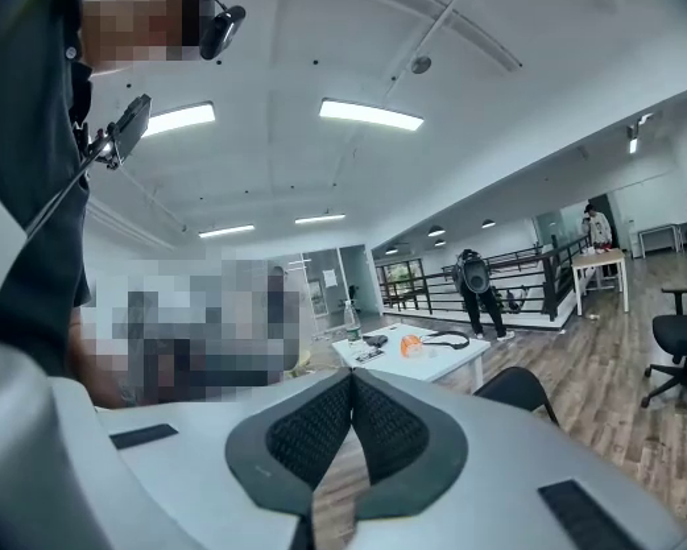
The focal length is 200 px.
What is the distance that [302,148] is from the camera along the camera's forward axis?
3.05m

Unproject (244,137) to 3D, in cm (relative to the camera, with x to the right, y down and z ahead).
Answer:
(-152.2, -206.3, 249.3)

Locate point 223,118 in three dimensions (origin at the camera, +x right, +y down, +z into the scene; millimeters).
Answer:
(-1624, -2068, 2010)

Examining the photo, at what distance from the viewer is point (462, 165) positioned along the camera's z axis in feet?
8.57

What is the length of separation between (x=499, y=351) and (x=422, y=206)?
2.92 m

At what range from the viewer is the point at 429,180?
3.35 meters

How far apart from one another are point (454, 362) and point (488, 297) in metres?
1.93

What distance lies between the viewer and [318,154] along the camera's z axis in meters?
3.31

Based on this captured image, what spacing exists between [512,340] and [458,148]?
2963 mm

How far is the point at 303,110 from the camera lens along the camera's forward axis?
2244 millimetres

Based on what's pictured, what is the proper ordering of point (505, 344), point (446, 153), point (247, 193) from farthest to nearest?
point (247, 193), point (446, 153), point (505, 344)

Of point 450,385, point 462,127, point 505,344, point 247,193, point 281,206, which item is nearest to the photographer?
point 450,385

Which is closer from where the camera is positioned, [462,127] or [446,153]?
[462,127]

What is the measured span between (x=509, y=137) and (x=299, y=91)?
277.7cm

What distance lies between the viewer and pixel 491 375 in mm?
1518

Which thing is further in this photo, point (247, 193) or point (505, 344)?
point (247, 193)

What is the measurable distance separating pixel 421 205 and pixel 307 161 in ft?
7.84

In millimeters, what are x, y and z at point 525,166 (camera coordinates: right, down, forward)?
(2250, -1341, 1724)

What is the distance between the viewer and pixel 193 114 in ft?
3.73

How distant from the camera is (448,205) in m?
3.06

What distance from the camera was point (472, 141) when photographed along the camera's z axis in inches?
90.77

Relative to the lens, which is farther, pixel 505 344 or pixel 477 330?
pixel 477 330

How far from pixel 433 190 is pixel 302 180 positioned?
2.70 meters
